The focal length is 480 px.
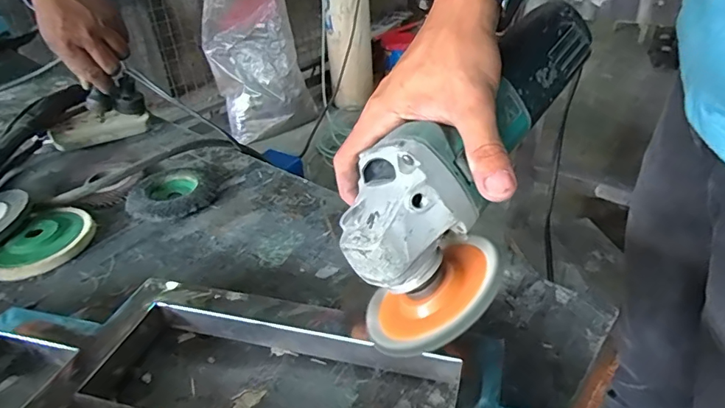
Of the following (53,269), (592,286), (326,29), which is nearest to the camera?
(53,269)

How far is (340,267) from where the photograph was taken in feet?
1.362

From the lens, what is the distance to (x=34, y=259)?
428 millimetres

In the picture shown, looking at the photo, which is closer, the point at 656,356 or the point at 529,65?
the point at 529,65

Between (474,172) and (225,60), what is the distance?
2.133 m

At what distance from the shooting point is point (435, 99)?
0.944ft

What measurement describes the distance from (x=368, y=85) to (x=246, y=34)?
2.182 feet

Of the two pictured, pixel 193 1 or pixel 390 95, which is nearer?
pixel 390 95

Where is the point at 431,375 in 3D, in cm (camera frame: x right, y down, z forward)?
(4.6, 11.4, 31.8)

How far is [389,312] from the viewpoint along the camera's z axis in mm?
319

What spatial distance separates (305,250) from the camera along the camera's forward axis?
44.0 centimetres

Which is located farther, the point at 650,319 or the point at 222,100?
the point at 222,100

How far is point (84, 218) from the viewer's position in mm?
478

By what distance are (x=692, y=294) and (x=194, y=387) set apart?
47.1 centimetres

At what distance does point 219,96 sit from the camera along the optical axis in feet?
7.769

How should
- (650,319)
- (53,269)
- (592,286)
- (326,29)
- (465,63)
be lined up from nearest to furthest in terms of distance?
(465,63) → (53,269) → (650,319) → (592,286) → (326,29)

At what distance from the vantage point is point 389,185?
0.928ft

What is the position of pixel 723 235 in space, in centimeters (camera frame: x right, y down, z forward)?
(28.1, 2.4, 37.3)

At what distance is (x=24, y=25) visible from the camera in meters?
1.075

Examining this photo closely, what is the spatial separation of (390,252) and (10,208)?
41.1 cm

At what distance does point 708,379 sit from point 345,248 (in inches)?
13.15

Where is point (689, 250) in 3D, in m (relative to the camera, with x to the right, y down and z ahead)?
(0.314, 0.044, 0.460)

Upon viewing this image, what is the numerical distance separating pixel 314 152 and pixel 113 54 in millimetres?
1485
